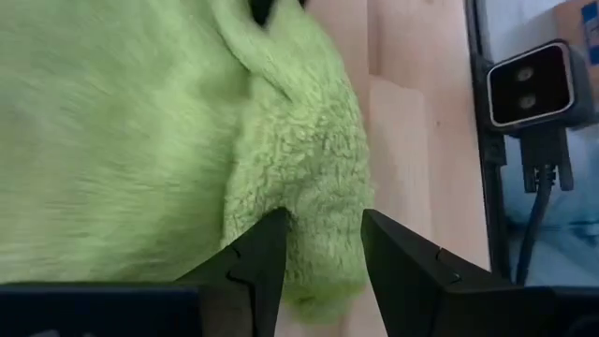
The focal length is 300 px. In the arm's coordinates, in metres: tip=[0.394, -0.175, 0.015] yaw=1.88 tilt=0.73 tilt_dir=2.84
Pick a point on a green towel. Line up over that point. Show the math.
Green towel: at (314, 178)
Spot straight below the gripper: (329, 224)
Error right in the picture ~ -0.009 m
Error up in the picture ~ 0.014 m
Picture right, in the arm's axes = (cos(yaw), sin(yaw)) = (cos(1.88), sin(1.88)) = (-0.304, 0.953)
Picture up, in the arm's axes = (-sin(yaw), cos(yaw)) = (-0.953, -0.304)
Move = error right * picture right + error up * picture up = -0.009 * (-0.304, 0.953) + 0.014 * (-0.953, -0.304) = (-0.011, -0.013) m
Target = tip + move = (0.394, -0.175) + (-0.011, -0.013) = (0.383, -0.188) m
Distance to move = sqrt((-0.011)**2 + (-0.013)**2) = 0.017 m
Lined up before the move (within 0.02 m)? 0.017 < 0.02, so yes
